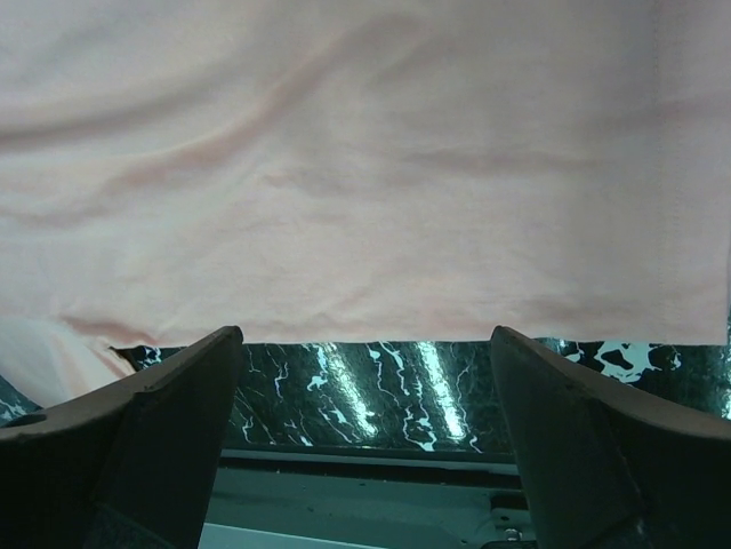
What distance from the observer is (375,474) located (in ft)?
1.226

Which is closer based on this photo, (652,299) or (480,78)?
(480,78)

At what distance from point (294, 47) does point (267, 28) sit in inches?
0.52

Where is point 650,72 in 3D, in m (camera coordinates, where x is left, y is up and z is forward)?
(-0.101, 0.074, 0.159)

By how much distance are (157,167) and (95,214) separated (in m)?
0.068

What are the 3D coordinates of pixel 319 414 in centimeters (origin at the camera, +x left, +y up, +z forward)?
(3.9, -10.4, 34.5)

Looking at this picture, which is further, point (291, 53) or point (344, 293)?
point (344, 293)

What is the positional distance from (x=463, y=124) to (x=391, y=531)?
1.262ft

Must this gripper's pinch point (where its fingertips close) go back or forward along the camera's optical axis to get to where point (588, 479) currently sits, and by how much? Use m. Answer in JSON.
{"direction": "back", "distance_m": 0.064}

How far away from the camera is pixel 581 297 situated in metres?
0.219

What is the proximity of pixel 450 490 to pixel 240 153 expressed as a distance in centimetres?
29.5

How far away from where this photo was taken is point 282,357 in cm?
31.4

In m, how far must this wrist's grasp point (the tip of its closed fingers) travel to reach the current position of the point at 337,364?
0.160

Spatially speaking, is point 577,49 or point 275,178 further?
point 275,178

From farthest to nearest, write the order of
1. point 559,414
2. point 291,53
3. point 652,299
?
point 652,299 > point 291,53 > point 559,414

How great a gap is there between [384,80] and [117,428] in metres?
0.161

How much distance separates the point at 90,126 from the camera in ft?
0.786

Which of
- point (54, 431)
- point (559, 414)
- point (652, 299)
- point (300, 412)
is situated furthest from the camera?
point (300, 412)

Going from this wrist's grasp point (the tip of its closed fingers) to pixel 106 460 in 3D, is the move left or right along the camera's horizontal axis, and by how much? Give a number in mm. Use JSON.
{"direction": "left", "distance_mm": 43}

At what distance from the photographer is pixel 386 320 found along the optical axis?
0.263 metres

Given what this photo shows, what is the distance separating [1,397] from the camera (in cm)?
48.9

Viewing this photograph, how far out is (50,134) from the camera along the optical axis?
250 mm

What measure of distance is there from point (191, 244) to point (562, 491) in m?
0.240

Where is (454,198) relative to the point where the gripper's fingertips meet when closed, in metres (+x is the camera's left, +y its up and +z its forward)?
(-0.041, 0.057, 0.059)

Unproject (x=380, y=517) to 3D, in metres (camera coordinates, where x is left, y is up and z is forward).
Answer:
(-0.010, -0.220, 0.412)

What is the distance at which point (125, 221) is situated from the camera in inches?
10.81

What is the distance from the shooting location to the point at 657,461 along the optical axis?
0.065 metres
